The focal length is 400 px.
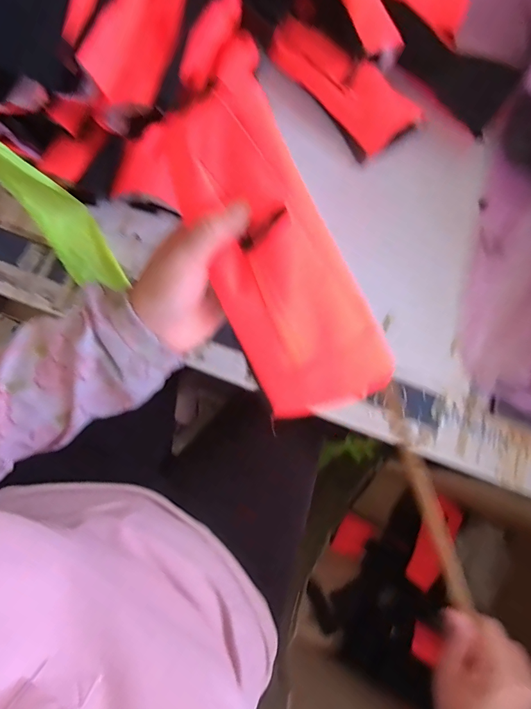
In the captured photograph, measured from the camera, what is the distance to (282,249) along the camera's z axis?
0.259 meters

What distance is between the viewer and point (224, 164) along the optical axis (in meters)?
0.258

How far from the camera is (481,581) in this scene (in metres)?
1.028

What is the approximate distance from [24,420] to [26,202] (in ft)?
1.022

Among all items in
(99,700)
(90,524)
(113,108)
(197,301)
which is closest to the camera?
(99,700)

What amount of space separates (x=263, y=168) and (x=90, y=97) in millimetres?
281

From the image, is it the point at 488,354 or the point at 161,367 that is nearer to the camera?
the point at 161,367

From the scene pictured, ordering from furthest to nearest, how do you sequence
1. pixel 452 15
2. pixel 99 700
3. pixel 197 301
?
pixel 452 15 > pixel 197 301 > pixel 99 700

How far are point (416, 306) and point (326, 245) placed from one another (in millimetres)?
268

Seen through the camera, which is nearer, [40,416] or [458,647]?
[40,416]

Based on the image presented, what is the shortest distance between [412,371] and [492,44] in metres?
0.480

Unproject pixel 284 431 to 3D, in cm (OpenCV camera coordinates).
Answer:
(2.3, 9.4, 48.7)

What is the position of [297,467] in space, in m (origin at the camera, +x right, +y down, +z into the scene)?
(0.039, 0.136, 0.477)

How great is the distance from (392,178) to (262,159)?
0.336 meters

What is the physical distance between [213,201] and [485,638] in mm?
426

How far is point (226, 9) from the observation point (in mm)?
494

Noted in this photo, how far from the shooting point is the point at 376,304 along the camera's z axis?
1.596 ft

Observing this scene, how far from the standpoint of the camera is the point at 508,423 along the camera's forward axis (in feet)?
1.460

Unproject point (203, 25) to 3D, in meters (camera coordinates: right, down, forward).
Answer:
(-0.075, -0.396, 0.481)

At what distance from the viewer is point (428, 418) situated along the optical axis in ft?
1.482

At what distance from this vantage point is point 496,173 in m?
0.514

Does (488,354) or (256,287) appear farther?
(488,354)

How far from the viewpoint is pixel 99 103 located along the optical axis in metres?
0.414
